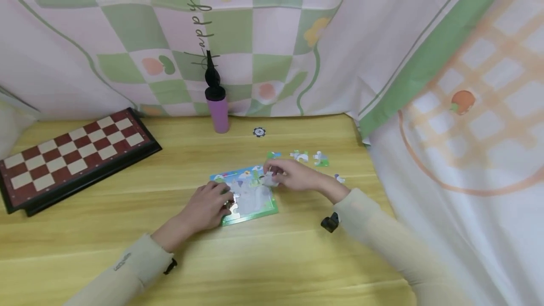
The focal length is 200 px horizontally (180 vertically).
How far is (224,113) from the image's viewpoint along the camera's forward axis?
0.562m

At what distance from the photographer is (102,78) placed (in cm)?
46.3

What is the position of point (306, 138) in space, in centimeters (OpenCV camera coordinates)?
(14.0, -5.2, 64.1)

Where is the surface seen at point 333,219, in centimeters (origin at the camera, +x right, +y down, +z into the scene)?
(13.6, 14.1, 38.7)

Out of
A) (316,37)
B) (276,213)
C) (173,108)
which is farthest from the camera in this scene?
(173,108)

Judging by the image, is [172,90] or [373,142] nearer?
[172,90]

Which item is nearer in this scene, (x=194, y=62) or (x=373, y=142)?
(x=194, y=62)

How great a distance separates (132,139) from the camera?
1.765 feet

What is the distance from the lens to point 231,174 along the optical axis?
0.557 metres

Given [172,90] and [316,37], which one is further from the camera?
[172,90]

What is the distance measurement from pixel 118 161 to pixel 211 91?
311mm

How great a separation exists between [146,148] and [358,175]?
59.9cm

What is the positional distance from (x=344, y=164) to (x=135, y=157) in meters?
0.582

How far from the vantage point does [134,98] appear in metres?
0.538

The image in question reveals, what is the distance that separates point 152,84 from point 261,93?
269 millimetres

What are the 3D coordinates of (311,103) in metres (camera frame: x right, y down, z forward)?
(0.148, -0.164, 0.608)

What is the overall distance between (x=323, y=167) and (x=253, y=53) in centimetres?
37.9

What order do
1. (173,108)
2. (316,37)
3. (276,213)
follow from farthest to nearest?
(173,108)
(276,213)
(316,37)

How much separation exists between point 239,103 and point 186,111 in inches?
6.23

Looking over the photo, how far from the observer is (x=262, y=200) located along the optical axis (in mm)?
522

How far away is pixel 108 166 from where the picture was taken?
0.511 metres

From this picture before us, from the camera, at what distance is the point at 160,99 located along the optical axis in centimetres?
54.4

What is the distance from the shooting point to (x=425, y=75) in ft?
1.382
